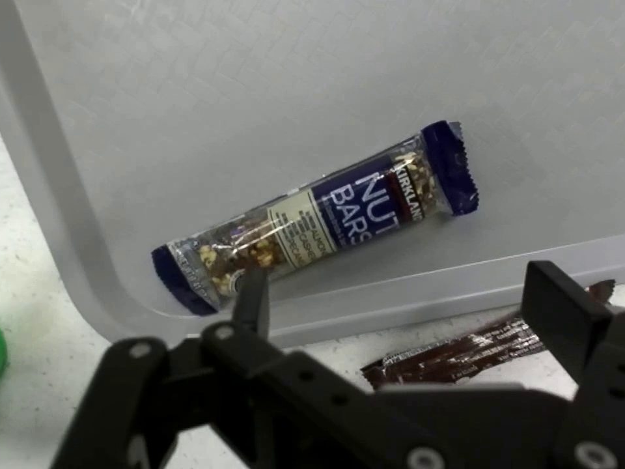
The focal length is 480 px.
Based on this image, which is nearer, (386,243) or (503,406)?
(503,406)

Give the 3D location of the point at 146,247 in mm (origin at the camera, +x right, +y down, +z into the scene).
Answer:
(-86, 7, 246)

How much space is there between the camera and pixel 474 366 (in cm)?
25.3

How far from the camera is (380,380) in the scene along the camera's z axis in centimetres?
27.1

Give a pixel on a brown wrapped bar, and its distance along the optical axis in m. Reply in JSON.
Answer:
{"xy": [458, 355], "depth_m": 0.254}

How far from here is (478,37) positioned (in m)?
0.216

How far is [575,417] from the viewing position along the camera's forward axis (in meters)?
0.077

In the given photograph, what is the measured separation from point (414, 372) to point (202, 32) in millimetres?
201

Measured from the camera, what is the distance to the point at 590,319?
0.395 feet

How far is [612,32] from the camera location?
0.714ft

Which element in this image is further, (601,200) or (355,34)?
(601,200)

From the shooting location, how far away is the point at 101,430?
0.082 m

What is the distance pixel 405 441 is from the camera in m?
0.073

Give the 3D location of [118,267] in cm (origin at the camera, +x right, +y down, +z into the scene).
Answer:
(-10.2, 1.7, 24.9)

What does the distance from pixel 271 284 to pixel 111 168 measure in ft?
0.328

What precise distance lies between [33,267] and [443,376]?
22.4cm

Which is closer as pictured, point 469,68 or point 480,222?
point 469,68

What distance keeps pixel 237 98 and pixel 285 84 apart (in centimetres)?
2.3
